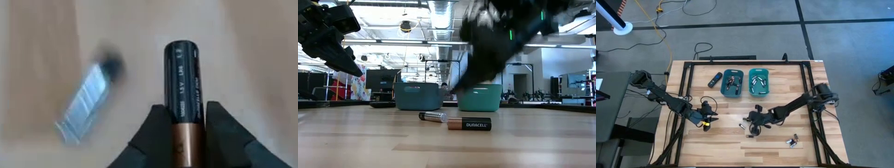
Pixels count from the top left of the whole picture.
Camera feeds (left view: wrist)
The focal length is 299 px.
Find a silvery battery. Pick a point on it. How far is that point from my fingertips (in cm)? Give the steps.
Where the fingertips would meet: pixel (172, 121), depth ~ 10.9 cm
Silvery battery: pixel (87, 98), depth ~ 15.6 cm
Ahead = object depth - fingertip depth = 15.6 - 10.9 = 4.7 cm
Right of the fingertips ~ -4.0 cm
Down from the fingertips ~ -0.4 cm
Straight-line distance = sqrt(ahead**2 + right**2 + down**2) = sqrt(4.7**2 + (-4.0)**2 + (-0.4)**2) = 6.2 cm
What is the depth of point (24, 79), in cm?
16.5
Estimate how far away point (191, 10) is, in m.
0.177
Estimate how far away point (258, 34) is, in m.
0.165
